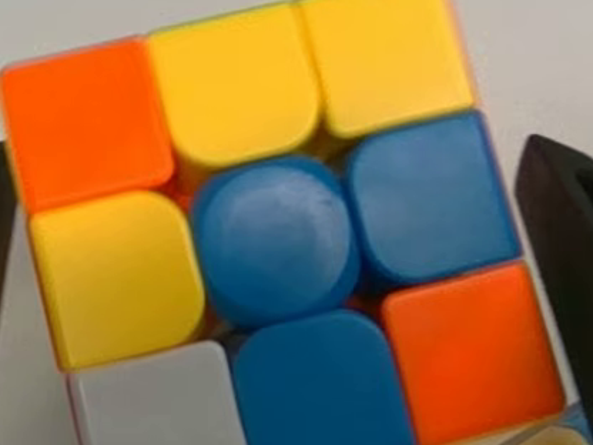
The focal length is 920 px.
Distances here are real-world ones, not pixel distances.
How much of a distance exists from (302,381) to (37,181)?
0.041 m

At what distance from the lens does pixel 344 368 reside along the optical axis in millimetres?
113

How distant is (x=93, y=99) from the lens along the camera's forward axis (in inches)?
4.49

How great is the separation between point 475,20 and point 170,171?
0.094m

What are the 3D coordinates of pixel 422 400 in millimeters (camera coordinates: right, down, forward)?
(15, 22, 114)

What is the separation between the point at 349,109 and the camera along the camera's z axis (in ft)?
0.387

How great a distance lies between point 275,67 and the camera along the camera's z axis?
0.117 metres

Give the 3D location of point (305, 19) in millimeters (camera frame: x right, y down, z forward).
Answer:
(1, -26, 119)

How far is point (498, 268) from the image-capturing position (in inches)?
4.64

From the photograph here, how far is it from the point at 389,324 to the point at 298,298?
12 millimetres

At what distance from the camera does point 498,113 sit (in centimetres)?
18.3

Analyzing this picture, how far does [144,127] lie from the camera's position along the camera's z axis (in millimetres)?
114

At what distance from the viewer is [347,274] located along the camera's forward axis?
0.115 meters

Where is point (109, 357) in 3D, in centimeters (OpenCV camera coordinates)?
(-2.3, 1.6, 11.0)

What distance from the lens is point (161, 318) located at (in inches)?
4.38
